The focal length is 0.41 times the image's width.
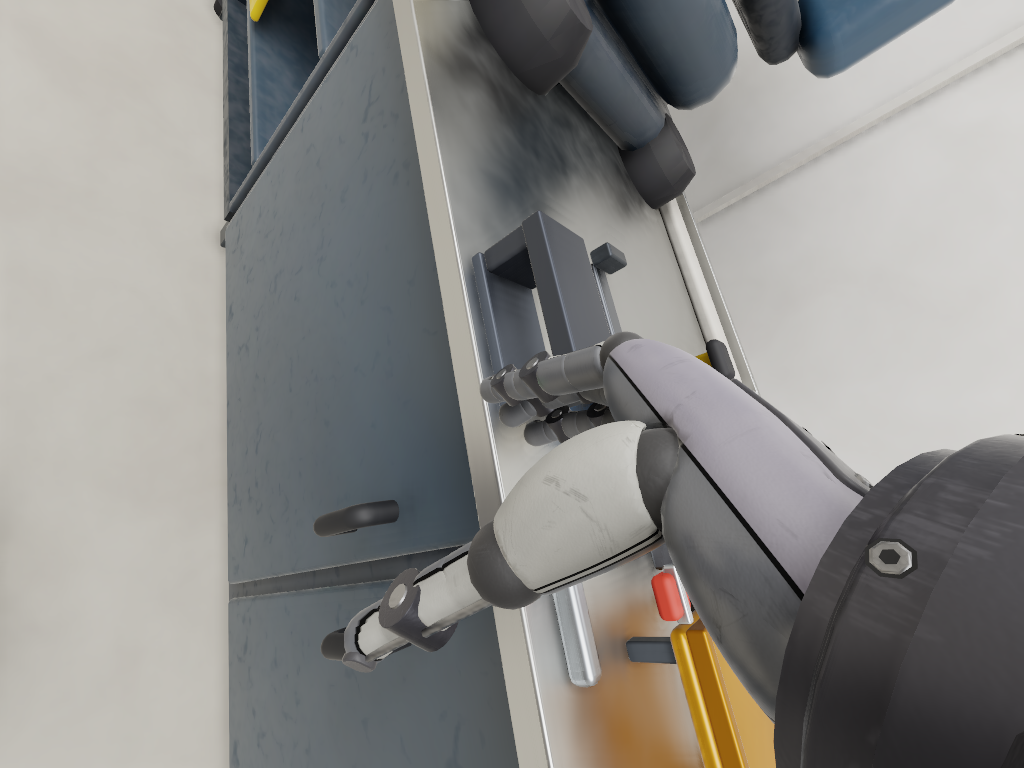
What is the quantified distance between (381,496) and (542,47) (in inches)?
24.43

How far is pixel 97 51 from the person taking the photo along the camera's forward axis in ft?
3.556

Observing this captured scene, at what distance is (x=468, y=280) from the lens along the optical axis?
377 mm

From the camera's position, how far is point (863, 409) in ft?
4.456

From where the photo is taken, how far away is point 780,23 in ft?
2.638

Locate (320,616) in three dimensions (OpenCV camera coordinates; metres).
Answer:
(-0.258, 0.313, 0.595)

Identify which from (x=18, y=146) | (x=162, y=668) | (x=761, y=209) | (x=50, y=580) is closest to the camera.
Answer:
(x=50, y=580)

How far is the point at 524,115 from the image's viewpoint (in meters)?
0.598

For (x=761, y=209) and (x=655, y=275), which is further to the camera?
(x=761, y=209)

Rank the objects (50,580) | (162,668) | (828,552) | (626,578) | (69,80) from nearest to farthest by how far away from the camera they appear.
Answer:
(828,552) → (626,578) → (50,580) → (162,668) → (69,80)

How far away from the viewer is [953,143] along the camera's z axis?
1284mm

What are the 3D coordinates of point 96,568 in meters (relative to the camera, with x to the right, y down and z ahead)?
(-0.742, 0.329, 0.789)

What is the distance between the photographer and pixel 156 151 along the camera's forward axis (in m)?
1.109

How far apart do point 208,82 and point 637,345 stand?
1.724 metres

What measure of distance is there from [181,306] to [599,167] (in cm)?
98.3

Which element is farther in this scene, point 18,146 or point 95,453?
point 18,146

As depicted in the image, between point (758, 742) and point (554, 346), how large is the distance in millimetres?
364

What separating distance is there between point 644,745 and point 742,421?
39.3cm

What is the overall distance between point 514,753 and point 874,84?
2.018 m

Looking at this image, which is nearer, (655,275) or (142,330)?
(655,275)

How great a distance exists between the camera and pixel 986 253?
121.8cm

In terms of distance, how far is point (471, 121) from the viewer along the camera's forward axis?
1.567 feet

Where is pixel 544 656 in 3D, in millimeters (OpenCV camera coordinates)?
(22, 184, 299)
